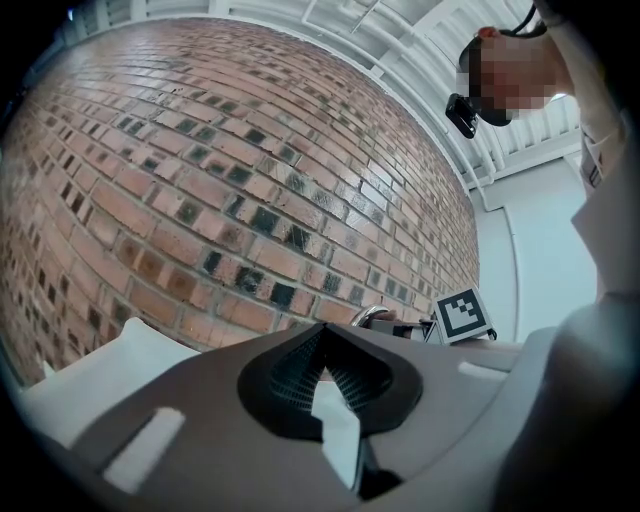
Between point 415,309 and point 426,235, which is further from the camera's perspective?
point 426,235

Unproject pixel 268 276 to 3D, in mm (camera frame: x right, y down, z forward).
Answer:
(-104, 45, 289)

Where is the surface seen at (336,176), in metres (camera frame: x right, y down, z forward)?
(0.043, -0.217, 0.393)

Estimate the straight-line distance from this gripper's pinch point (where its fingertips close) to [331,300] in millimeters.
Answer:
241

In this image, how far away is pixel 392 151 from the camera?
0.552m

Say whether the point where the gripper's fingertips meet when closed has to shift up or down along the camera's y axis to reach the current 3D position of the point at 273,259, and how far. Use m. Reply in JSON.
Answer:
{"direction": "up", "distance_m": 0.043}

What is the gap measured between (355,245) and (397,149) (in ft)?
1.863

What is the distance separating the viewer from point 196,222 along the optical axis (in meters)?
0.238

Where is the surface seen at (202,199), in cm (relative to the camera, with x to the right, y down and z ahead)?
(-23.5, -10.9, 24.5)

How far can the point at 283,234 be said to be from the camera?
313mm

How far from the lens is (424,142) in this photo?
0.789 metres

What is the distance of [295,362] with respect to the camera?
7.3cm

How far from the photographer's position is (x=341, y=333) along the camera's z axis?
8.9cm

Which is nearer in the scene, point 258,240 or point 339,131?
point 258,240

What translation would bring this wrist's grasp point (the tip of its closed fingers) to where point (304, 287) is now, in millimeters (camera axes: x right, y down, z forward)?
(-43, 19, 209)

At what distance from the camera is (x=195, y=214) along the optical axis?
238mm

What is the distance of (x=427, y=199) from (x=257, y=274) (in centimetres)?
79.8

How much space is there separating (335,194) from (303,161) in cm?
12.1

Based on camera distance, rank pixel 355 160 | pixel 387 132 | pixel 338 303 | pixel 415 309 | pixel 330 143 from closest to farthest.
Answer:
pixel 338 303
pixel 330 143
pixel 355 160
pixel 415 309
pixel 387 132

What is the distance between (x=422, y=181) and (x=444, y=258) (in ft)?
1.336

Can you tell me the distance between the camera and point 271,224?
304 millimetres

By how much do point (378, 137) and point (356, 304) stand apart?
2.173 feet

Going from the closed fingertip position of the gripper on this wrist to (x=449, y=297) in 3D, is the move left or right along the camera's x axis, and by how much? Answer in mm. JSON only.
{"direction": "right", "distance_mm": 166}

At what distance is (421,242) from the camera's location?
0.547 metres

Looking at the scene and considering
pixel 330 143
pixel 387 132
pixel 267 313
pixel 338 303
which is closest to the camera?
pixel 267 313

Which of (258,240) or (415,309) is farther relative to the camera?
(415,309)

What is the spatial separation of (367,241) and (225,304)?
0.374 meters
